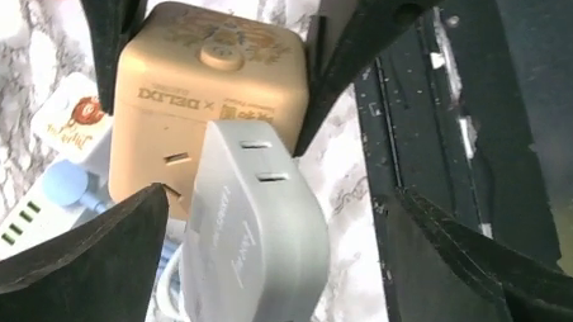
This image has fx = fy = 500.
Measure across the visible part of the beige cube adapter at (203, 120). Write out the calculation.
True size ~ 7.3 cm
Opposite edges: (180, 218), (229, 15)
Size in pixels = sqrt((229 - 180)**2 + (218 - 15)**2) = 209 px
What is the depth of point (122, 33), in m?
0.145
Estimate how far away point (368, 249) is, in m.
0.422
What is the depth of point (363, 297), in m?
0.412
